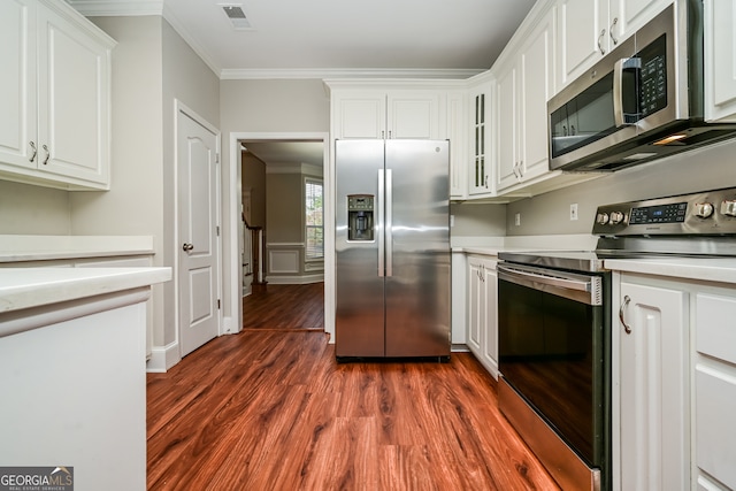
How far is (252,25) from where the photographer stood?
8.87 feet

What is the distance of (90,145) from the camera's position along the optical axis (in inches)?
90.4

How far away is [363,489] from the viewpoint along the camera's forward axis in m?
1.33

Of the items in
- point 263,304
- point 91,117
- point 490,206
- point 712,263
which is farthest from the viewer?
point 263,304

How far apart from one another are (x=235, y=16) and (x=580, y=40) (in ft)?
7.88

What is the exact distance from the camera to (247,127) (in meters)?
3.46

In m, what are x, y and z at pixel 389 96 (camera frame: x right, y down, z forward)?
(0.19, -1.31, 2.95)

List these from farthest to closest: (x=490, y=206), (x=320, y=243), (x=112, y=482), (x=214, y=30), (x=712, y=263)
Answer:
1. (x=320, y=243)
2. (x=490, y=206)
3. (x=214, y=30)
4. (x=712, y=263)
5. (x=112, y=482)

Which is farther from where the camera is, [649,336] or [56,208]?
[56,208]

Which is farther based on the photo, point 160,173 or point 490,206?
point 490,206

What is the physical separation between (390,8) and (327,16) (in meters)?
0.49

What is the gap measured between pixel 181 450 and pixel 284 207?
5856mm

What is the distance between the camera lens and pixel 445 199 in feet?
8.75

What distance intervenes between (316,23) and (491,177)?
1.87 metres

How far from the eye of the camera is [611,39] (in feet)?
4.73

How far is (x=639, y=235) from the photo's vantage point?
151 centimetres

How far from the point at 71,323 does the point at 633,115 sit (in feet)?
5.78

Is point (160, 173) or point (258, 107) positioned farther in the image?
point (258, 107)

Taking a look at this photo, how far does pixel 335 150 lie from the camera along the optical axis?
8.79 feet

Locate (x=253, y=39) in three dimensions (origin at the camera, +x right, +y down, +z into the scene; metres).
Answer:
(-0.99, -1.77, 2.90)

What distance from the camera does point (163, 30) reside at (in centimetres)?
250

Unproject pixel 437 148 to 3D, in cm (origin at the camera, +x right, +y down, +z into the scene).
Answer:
(55, -76, 265)

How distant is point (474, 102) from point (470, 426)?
250 cm
